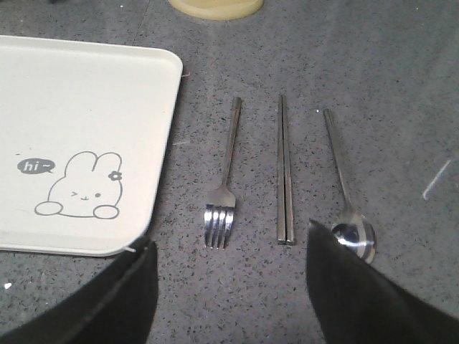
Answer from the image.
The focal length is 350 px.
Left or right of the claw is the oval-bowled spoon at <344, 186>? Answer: Right
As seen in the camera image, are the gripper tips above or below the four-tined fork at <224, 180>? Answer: Below
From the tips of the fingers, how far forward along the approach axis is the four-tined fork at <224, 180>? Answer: 19.8 centimeters
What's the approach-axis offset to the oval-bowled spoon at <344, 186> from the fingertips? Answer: 19.8 centimeters
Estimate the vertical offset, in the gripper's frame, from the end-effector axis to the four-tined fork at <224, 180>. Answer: 5.6 centimeters down
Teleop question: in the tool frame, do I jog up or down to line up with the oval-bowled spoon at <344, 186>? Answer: Down
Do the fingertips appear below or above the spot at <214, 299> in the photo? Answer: Above
